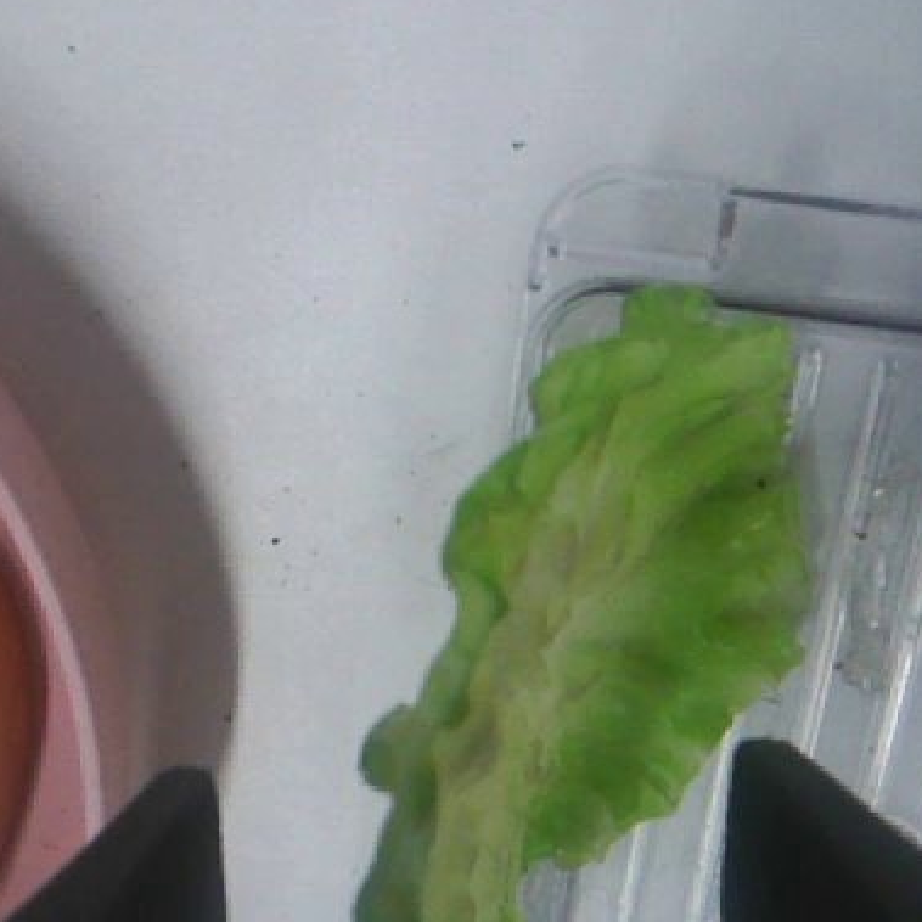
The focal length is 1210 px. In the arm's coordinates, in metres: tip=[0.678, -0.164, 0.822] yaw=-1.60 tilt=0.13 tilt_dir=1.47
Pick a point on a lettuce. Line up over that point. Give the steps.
Lettuce: at (626, 558)
Going straight down, the gripper lands at: (453, 836)
Error right in the image ≈ 0.018 m
Error up in the image ≈ 0.007 m
Image right, in the arm's axes = (cos(yaw), sin(yaw)) = (cos(-1.60), sin(-1.60)) = (-0.029, -1.000)
Image up, in the arm's axes = (-sin(yaw), cos(yaw)) = (1.000, -0.029)
Move = error right × image right + error up × image up = 0.018 × (-0.029, -1.000) + 0.007 × (1.000, -0.029) = (0.006, -0.018) m
Goal = tip + move = (0.678, -0.164) + (0.006, -0.018) = (0.684, -0.182) m
Distance to move = √(0.006² + (-0.018)²) = 0.019 m
Lined up before moving (within 0.02 m)? 0.019 < 0.02, so yes
